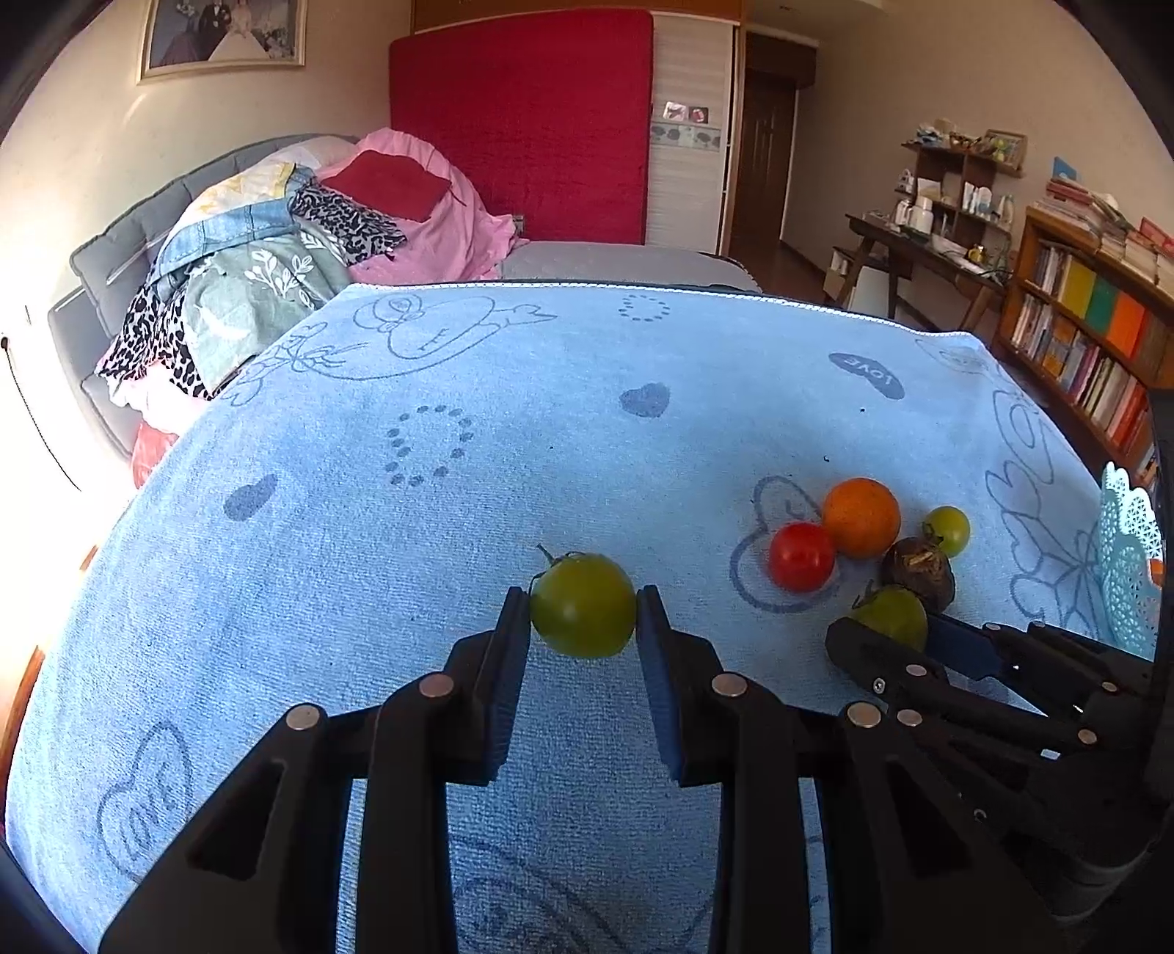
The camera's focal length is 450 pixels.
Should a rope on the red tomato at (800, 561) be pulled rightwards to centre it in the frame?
No.
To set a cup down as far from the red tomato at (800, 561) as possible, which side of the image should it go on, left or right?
Left.
